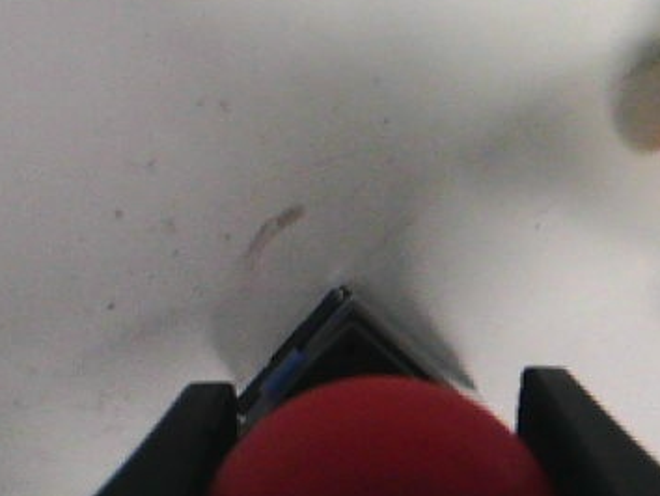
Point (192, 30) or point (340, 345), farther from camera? point (192, 30)
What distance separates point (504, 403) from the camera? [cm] 17.4
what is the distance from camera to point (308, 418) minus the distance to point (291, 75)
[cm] -8.2
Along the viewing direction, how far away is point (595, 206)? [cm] 17.2
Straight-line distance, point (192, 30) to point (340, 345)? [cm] 7.0
